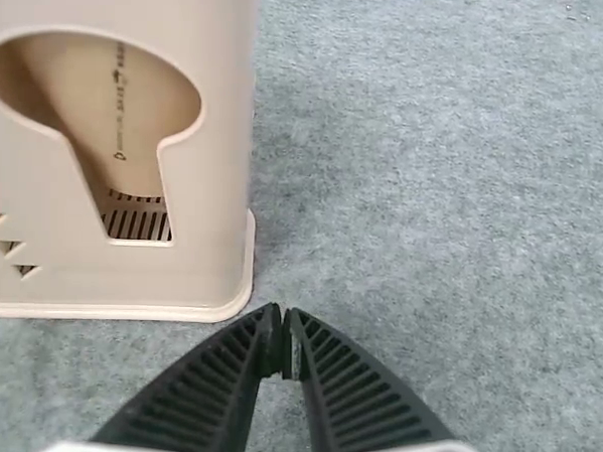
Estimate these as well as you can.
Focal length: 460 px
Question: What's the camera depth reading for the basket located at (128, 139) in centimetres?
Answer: approximately 12.1 centimetres

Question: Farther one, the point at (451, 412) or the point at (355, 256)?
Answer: the point at (355, 256)

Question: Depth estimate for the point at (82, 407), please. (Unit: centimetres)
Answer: approximately 15.8 centimetres

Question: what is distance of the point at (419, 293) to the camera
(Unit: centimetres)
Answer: approximately 19.9 centimetres

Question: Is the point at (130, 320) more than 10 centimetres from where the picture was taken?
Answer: yes

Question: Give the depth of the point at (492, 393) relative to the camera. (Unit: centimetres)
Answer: approximately 17.7 centimetres

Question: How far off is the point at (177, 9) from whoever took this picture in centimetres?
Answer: approximately 9.2 centimetres

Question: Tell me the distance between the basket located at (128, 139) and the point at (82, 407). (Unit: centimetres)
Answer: approximately 9.7 centimetres

